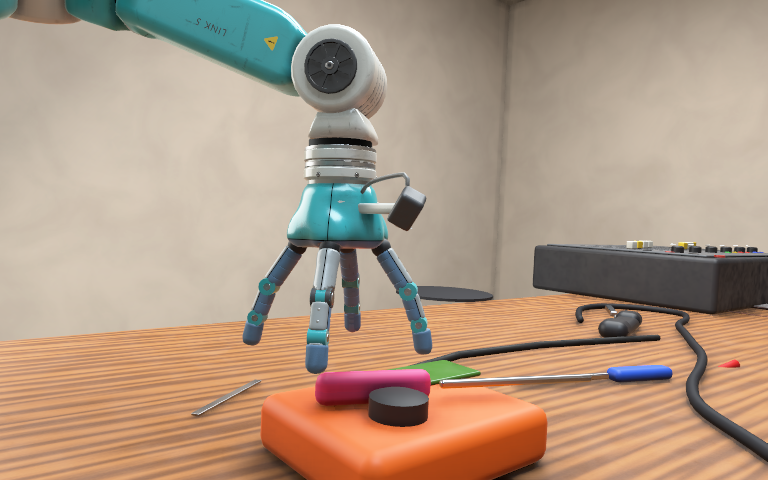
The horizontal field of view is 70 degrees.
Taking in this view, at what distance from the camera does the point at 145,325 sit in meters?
2.749

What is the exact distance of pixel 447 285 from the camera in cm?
408.5

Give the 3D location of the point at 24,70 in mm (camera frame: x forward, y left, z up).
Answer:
(2374, 1547, 729)

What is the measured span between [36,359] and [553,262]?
5.256 ft

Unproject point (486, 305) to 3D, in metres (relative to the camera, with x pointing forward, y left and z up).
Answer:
(1.541, -0.286, -0.183)

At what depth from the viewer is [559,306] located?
158.9cm

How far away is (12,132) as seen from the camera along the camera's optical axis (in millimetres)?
2360

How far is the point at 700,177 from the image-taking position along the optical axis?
324.0 centimetres

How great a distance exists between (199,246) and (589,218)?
2.548m

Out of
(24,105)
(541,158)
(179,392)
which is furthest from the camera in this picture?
(541,158)

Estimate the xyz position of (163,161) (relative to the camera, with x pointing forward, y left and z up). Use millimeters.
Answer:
(2758, 1103, 393)

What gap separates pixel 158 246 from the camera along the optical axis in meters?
2.767

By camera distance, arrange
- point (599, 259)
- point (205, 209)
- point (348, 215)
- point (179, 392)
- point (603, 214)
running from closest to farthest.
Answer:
point (348, 215), point (179, 392), point (599, 259), point (205, 209), point (603, 214)

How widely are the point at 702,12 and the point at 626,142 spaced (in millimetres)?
838

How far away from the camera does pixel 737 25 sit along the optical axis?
3.101m

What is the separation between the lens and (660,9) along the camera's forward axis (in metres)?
3.434

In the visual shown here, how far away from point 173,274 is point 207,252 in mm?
207

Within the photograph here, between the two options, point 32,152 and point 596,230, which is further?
point 596,230

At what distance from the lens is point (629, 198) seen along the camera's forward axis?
357.0 cm

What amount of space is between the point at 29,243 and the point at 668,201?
11.303 feet

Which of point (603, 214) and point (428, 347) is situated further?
point (603, 214)

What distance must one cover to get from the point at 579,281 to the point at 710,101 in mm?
2044
